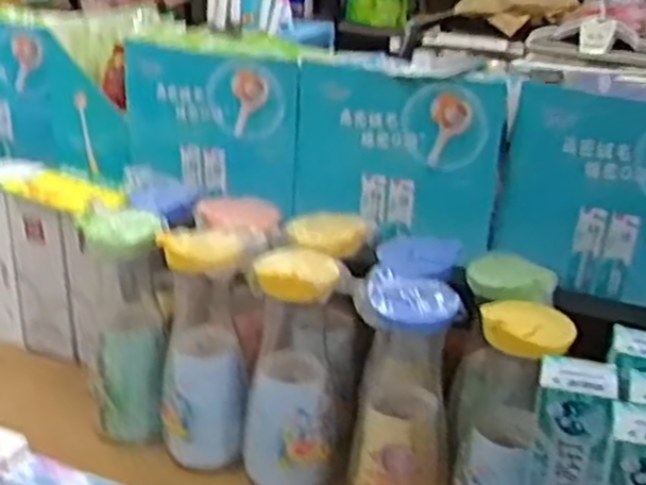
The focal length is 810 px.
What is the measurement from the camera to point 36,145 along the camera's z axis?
107.3 cm

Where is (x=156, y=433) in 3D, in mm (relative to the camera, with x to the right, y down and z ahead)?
(-170, 195, 833)

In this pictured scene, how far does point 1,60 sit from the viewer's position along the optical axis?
1054 millimetres

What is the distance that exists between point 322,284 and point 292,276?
4.4 cm

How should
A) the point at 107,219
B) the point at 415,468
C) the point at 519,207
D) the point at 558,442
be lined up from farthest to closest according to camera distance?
the point at 519,207
the point at 107,219
the point at 415,468
the point at 558,442

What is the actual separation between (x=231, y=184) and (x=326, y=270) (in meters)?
0.26

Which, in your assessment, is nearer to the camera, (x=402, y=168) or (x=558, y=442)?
(x=558, y=442)

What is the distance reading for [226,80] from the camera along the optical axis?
87.6 centimetres

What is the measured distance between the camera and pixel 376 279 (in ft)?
2.25

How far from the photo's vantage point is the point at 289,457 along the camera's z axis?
744 millimetres

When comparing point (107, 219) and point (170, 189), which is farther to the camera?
point (170, 189)

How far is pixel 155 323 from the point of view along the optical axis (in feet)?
2.75

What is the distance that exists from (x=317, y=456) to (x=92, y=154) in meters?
0.49

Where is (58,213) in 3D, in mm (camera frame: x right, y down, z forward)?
(-290, -32, 897)

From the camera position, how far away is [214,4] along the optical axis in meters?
2.74

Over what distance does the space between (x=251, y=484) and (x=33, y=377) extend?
0.34 m

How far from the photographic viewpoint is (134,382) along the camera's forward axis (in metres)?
0.82

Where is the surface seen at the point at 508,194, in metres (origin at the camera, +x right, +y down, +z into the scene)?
(0.193, -0.050, 0.841)

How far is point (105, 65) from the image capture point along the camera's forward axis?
102.3 cm

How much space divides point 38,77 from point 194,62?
260 millimetres

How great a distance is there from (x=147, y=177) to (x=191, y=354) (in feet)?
0.64

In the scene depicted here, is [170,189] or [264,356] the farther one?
[170,189]

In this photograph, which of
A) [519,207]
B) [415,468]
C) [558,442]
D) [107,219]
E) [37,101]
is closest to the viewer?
[558,442]
